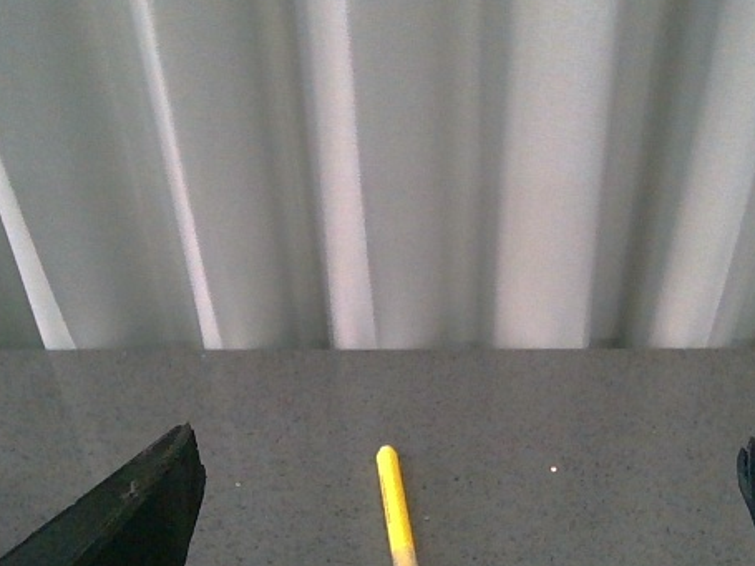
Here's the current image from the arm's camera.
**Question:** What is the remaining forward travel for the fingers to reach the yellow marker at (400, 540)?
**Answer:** About 221 millimeters.

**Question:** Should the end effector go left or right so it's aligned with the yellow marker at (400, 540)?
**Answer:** Left.

